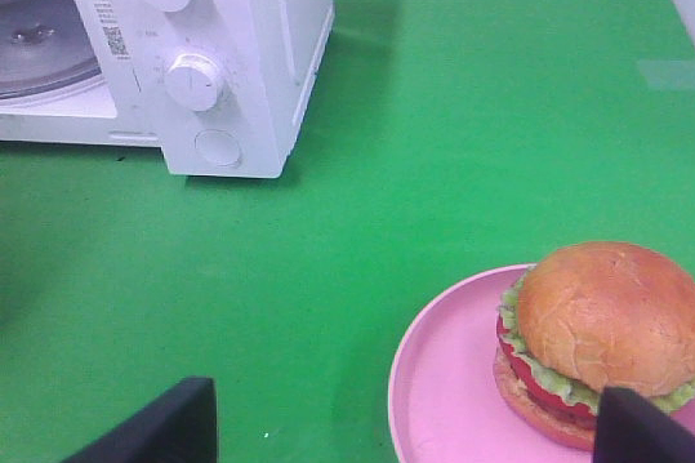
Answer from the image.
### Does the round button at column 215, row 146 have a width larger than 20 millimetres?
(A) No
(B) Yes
B

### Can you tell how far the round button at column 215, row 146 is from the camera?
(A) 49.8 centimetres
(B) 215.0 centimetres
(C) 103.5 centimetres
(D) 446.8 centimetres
A

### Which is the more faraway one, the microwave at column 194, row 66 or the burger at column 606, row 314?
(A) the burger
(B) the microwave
B

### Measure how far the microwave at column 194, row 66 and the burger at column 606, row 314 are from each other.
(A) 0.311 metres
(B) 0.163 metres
A

